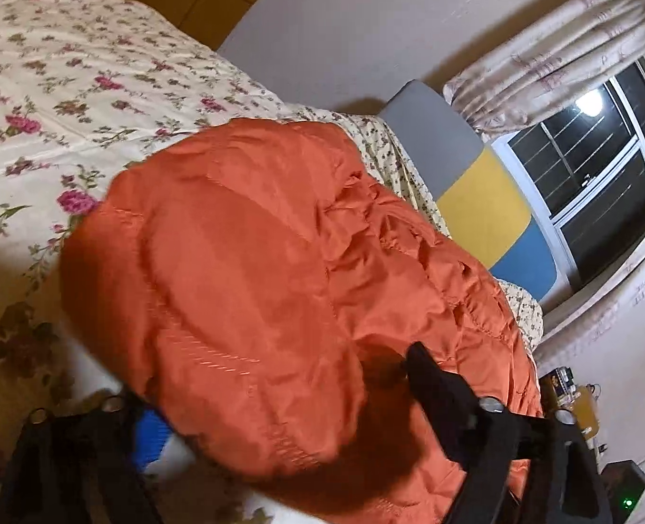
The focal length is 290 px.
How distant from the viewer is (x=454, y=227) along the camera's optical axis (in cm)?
105.4

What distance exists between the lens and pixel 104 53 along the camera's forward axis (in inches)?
7.80

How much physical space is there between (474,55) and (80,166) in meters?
1.547

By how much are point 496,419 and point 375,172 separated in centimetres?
102.2

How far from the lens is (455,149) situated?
0.989 metres

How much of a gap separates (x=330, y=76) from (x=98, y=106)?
4.495 ft

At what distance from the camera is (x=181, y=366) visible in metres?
0.073

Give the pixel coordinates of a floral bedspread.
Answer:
(18, 117)

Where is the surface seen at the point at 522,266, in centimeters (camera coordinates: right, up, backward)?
(90.6, -1.5, -110.1)

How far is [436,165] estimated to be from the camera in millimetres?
1009

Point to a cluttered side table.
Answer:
(574, 402)

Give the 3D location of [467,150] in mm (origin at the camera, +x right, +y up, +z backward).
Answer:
(572, 434, -990)

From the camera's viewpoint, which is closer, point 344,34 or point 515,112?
point 515,112

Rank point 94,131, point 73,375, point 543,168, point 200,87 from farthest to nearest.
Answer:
point 543,168 → point 200,87 → point 94,131 → point 73,375

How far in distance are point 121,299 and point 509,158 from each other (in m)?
1.667

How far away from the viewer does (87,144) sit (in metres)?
0.128

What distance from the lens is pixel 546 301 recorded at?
54.28 inches

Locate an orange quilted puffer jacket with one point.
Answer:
[256, 283]

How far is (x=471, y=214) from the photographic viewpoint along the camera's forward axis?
104.0 centimetres

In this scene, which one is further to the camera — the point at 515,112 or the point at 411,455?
the point at 515,112
